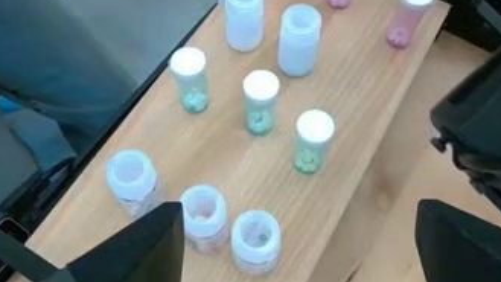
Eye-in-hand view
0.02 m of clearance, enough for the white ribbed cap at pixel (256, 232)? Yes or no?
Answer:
No.
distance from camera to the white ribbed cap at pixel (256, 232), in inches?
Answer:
12.6
